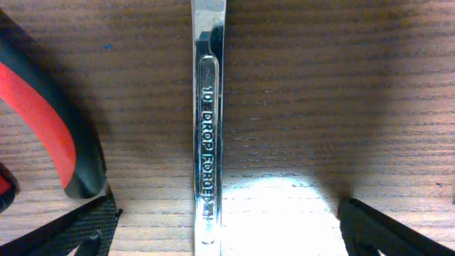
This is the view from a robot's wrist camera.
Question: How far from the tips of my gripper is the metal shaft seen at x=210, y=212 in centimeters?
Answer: 1.0 centimetres

